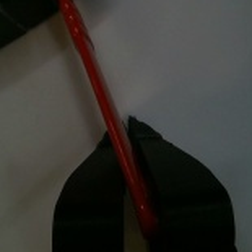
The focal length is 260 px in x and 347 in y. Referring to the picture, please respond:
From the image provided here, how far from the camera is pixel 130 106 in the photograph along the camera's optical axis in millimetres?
143

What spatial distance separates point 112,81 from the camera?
14.4 cm

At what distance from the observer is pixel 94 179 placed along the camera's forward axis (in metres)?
0.086

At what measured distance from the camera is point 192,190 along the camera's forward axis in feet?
0.256

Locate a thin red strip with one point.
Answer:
[80,44]

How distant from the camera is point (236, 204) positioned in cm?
13.6

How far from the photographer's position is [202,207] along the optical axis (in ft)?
0.242

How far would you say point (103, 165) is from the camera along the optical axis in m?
0.094

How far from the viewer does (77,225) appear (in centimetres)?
7.2

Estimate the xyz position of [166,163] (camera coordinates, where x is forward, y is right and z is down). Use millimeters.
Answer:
(93, 15, 10)
